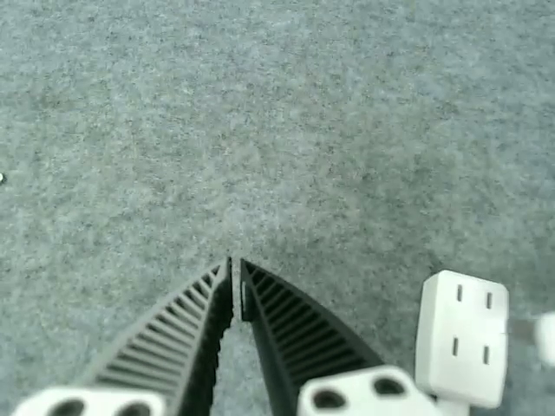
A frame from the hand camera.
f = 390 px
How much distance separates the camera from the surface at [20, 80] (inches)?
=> 8.8 inches
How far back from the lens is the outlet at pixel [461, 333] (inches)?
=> 6.1 inches
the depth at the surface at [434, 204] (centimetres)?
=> 19.8 centimetres
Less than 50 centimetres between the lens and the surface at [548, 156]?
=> yes
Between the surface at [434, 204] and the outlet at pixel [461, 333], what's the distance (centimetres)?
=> 6.8 centimetres
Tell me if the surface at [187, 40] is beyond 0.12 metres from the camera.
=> yes
